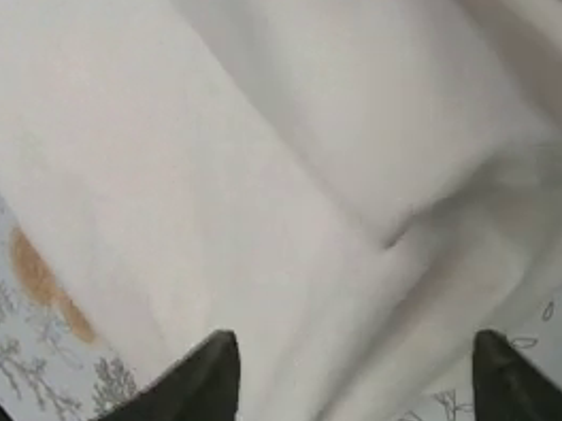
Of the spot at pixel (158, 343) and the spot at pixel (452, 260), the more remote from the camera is the spot at pixel (158, 343).
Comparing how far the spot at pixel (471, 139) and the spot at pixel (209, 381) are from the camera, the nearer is the spot at pixel (209, 381).
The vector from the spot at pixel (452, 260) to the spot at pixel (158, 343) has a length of 10.9 centimeters.
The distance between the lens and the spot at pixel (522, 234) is 20.0 centimeters.
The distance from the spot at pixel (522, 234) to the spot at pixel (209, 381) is 10.9 centimeters.
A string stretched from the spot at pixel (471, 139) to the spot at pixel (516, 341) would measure 6.4 centimeters.
